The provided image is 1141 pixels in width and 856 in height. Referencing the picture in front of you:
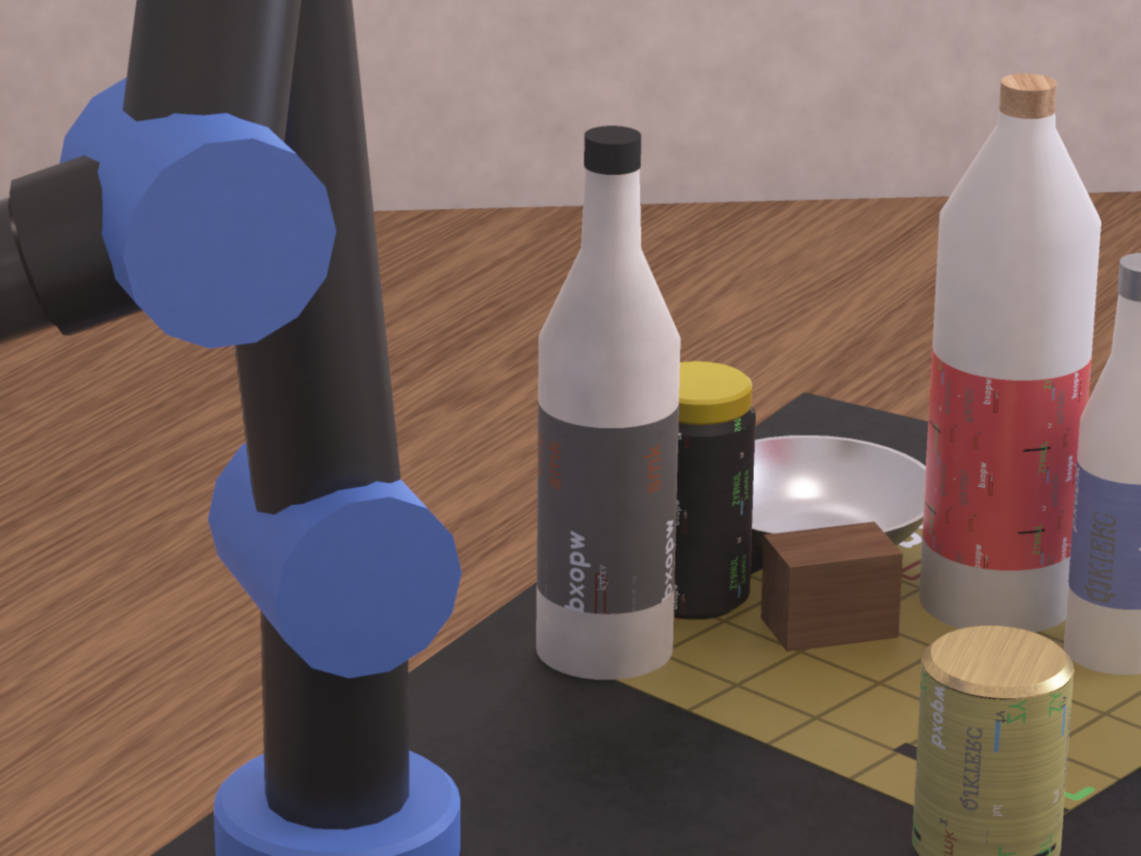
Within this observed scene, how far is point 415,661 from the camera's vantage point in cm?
371.7

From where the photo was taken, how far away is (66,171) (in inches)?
61.70

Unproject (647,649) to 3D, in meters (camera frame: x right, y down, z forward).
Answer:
(0.042, 0.121, 2.021)

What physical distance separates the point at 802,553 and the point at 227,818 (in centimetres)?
40.1

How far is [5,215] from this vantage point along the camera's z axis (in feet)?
5.140

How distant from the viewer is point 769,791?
1909 mm

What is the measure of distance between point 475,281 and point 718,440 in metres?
2.663

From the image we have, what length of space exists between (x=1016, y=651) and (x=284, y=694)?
14.14 inches

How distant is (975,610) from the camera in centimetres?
207.3

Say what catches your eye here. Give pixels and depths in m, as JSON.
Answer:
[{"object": "jar", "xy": [713, 491], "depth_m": 2.051}, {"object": "bottle", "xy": [1009, 373], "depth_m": 2.012}]

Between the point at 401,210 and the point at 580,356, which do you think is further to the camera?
the point at 401,210

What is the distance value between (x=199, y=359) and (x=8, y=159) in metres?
0.564

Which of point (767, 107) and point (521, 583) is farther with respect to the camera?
point (767, 107)

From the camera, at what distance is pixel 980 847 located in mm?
1810

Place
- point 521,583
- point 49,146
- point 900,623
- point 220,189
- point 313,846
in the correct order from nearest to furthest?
point 220,189, point 313,846, point 900,623, point 521,583, point 49,146

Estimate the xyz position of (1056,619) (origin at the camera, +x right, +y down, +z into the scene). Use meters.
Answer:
(0.275, 0.108, 2.085)

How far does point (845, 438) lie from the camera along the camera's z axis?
2231 mm

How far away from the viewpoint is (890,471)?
87.11 inches
